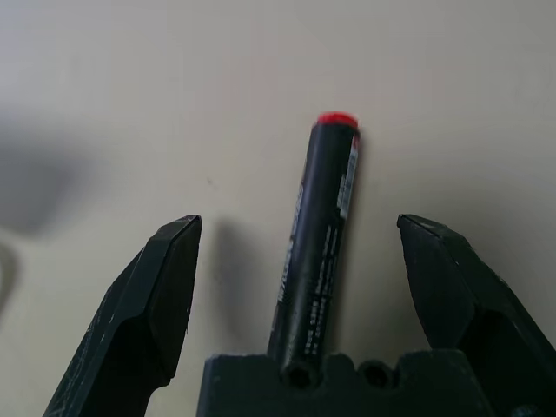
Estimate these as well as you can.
<question>Jaw opening for the red marker?</question>
<answer>0.7 inches</answer>
<question>Range to the red marker?</question>
<answer>4.5 inches</answer>
